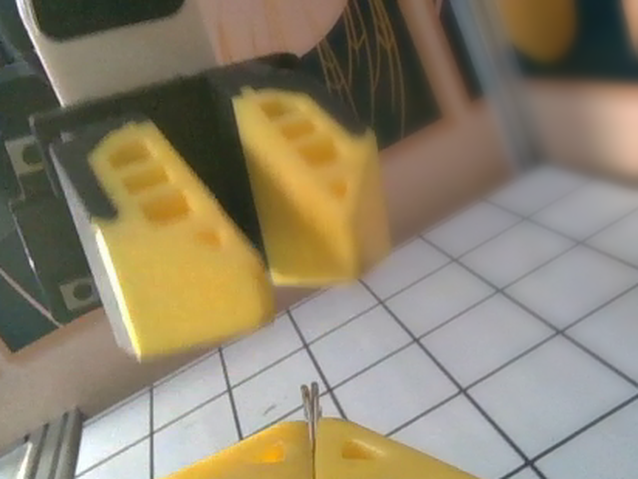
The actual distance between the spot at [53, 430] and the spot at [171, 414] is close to 20.6 cm.
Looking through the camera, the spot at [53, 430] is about 79.7 cm away.
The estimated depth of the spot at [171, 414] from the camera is 70.7 cm.
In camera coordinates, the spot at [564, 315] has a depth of 55.6 cm.
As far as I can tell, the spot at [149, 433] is 69.1 cm from the camera.
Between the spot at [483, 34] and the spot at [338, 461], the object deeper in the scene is the spot at [483, 34].
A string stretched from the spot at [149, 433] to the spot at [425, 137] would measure 52.1 cm.
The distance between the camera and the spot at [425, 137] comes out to 85.0 cm.
